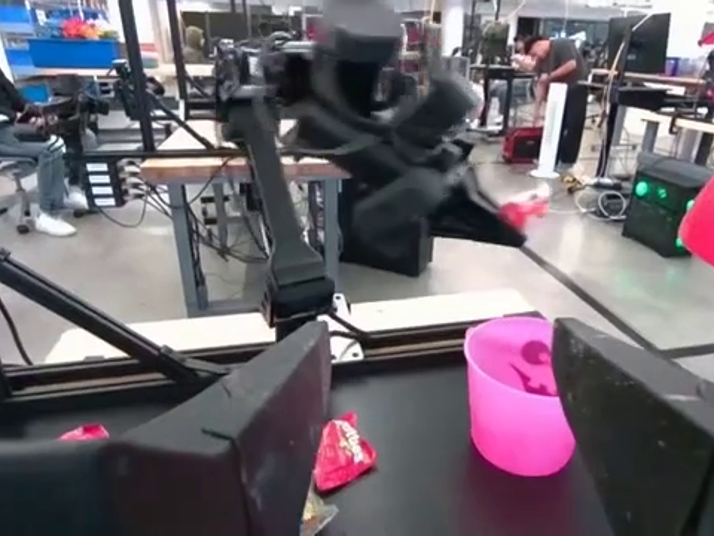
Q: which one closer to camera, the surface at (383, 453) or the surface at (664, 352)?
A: the surface at (383, 453)
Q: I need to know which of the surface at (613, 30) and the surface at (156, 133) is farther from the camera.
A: the surface at (613, 30)
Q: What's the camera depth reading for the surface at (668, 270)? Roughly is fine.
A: approximately 2.8 m
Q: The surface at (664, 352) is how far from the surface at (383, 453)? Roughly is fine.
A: approximately 2.0 m
